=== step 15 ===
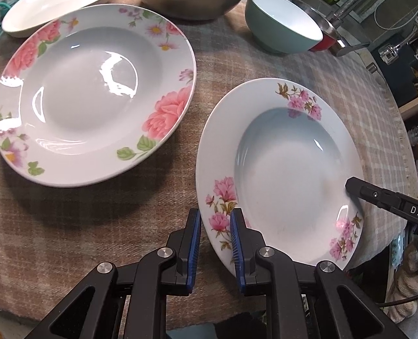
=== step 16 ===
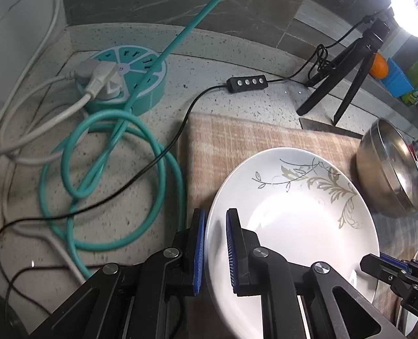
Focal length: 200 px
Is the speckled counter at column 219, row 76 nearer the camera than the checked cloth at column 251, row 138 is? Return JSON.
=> {"value": false}
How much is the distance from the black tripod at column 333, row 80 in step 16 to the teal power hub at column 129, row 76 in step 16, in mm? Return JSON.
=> {"value_mm": 272}
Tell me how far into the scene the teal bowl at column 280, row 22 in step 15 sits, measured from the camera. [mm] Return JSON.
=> {"value_mm": 158}
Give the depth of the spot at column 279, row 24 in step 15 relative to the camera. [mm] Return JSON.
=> {"value_mm": 160}
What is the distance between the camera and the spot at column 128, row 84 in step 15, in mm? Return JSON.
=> {"value_mm": 148}
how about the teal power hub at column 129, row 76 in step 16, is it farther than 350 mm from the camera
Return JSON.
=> {"value": false}
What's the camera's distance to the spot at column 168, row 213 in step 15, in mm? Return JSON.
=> {"value_mm": 140}
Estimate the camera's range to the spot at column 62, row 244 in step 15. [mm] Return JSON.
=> {"value_mm": 109}
